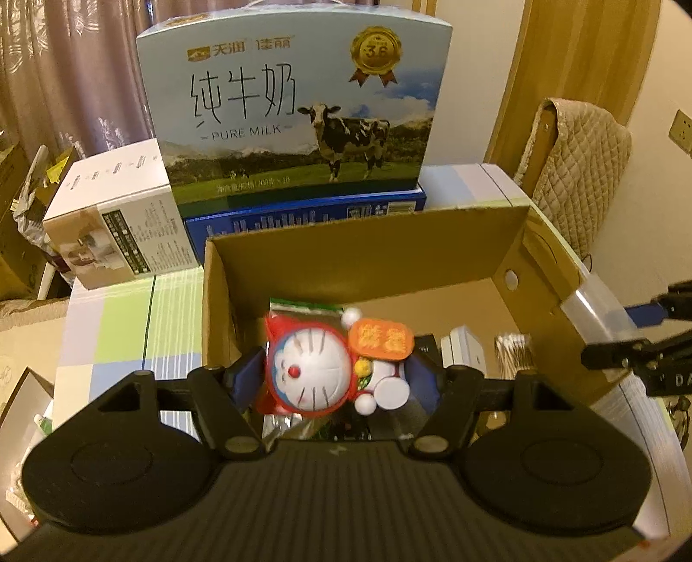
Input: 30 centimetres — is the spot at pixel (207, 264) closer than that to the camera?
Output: yes
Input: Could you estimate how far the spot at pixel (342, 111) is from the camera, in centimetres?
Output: It's about 27.1 centimetres away.
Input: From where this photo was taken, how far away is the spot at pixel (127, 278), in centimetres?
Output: Somewhere near 36.5 centimetres.
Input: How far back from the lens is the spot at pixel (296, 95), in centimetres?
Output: Maybe 24.9 centimetres.
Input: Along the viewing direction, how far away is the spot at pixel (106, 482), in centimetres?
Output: It's 3.9 centimetres away.
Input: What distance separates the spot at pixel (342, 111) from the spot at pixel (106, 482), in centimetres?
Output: Roughly 30.3 centimetres.
